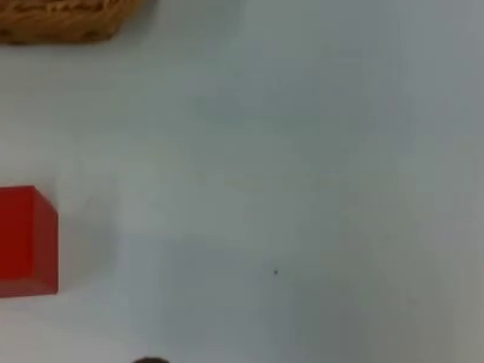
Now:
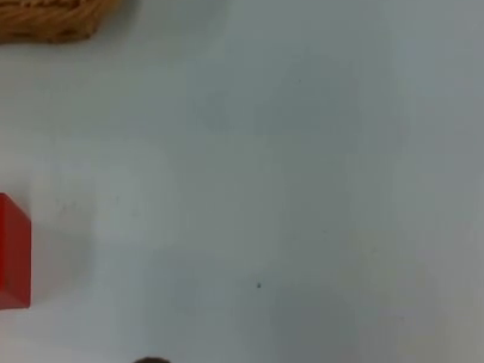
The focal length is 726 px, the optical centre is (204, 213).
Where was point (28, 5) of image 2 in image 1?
[53, 9]
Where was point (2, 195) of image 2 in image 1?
[32, 188]
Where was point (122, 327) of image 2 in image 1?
[144, 313]
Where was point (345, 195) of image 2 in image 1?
[356, 186]
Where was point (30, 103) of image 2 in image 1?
[55, 101]
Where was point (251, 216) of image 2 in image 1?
[266, 207]
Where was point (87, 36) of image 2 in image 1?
[109, 37]
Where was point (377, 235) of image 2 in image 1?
[386, 225]
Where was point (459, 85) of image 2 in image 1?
[466, 80]
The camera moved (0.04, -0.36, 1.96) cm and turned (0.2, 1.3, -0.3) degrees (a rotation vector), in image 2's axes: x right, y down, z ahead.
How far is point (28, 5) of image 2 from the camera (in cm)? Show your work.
Match in image 1: (53, 9)
Lens distortion: small
With the camera's turn undone = (53, 9) rotated by (-0.2, -1.3, 0.3) degrees = (37, 10)
Parallax in x = 37 - 28 = 9 px, too small to triangulate
Depth: about 36.7 cm
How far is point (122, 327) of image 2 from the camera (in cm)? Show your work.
Match in image 1: (144, 313)
Lens distortion: small
With the camera's turn undone = (144, 313) rotated by (-0.2, -1.3, 0.3) degrees = (127, 315)
Parallax in y = 315 - 327 = -12 px
Pixels from centre = 315 - 213 = 102 px
Depth = (focal length * move down - pixels from centre * move ahead) / parallax = (726 * (-0.36) - 102 * 1.96) / (-12) = (-261.36 - 199.92) / (-12) = -461.28 / (-12) = 38.4 cm
